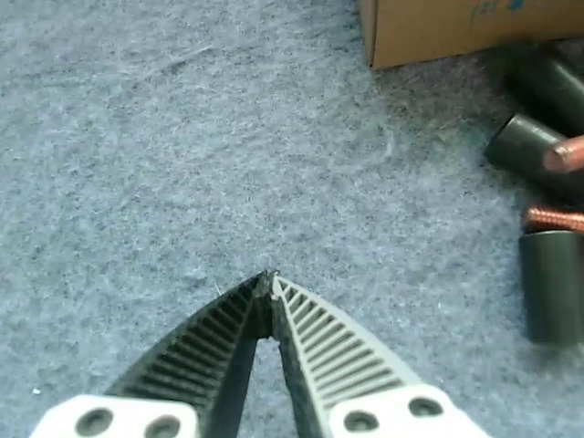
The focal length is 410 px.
1. What's the depth to the spot at (484, 95)? Roughly is fine.
About 15 cm.
2. Between the spot at (236, 362) and the spot at (439, 142), what's the distance? Roughly is fine.
About 11 cm.
3. If I'm looking through this camera, how far away is the spot at (87, 245)? Roughly is fine.
About 17 cm.
4. The spot at (87, 245) from the spot at (484, 95), distance? Roughly is fine.
About 17 cm.
5. Say whether the spot at (439, 142) is located less than 20 cm from the camera that shot this. (yes/no)
Yes.
6. How far apart are the spot at (490, 194) and the spot at (135, 183) in real space, point to point? Roughly is fine.
About 14 cm.
7. Verify: the spot at (434, 406) has smaller depth from the camera than the spot at (135, 183). (yes/no)
Yes.
